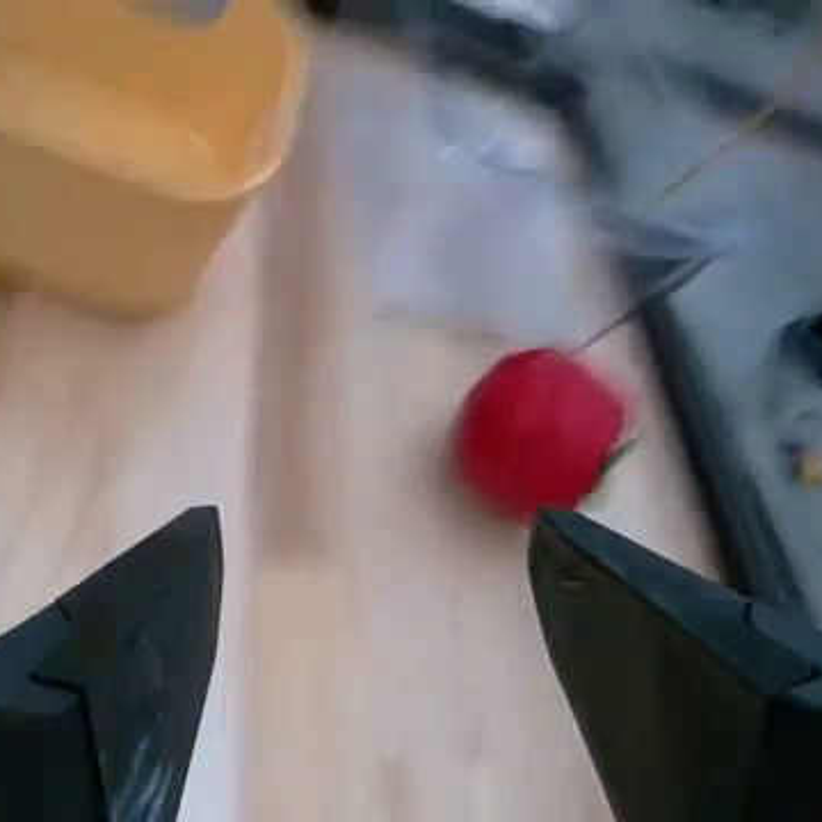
I need to line up with the red tomato at x=540, y=430. How far sideways (centimetres)? Tell me briefly. It comes to 7 centimeters to the right.
How far does the TCP still need to travel forward to reach the level of the red tomato at x=540, y=430 (centimetres)? Tell me briefly. Roughly 16 centimeters ahead of the tips.
